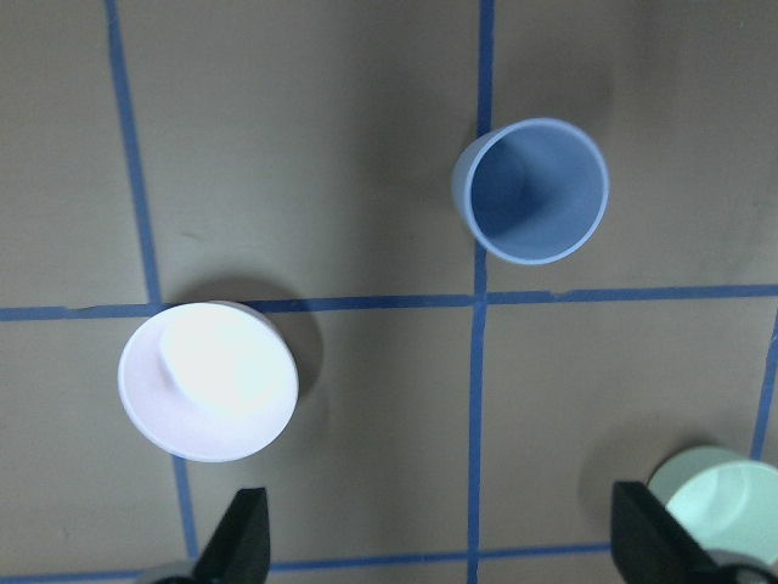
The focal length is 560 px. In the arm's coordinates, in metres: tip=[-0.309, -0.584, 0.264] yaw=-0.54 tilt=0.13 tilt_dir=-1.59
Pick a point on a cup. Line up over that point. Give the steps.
Cup: at (530, 187)
Going straight down, the gripper lands at: (387, 291)
Error right in the picture: about 0.101 m
Error up in the picture: about 0.075 m
Picture right, in the arm's axes = (cos(yaw), sin(yaw)) = (cos(-0.54), sin(-0.54)) = (0.858, -0.514)
Picture up, in the arm's axes = (-sin(yaw), cos(yaw)) = (0.514, 0.858)
Move = error right * picture right + error up * picture up = 0.101 * (0.858, -0.514) + 0.075 * (0.514, 0.858) = (0.125, 0.012) m
Target = tip + move = (-0.309, -0.584) + (0.125, 0.012) = (-0.184, -0.572) m
Distance to move = sqrt(0.125^2 + 0.012^2) = 0.126 m
Lined up before moving (within 0.02 m)? 0.126 >= 0.02, so no
